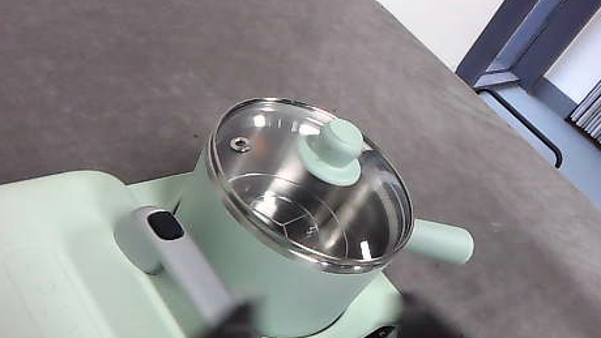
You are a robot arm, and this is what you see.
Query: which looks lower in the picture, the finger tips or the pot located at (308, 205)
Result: The finger tips are lower in the picture.
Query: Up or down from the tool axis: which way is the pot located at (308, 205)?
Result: To aim directly at the pot located at (308, 205), the end effector must shift, in its own frame, down.
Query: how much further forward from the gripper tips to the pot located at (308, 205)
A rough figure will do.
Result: The axial distance from the jaws to the pot located at (308, 205) is 28 centimeters.
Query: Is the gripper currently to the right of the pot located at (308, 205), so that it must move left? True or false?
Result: True.
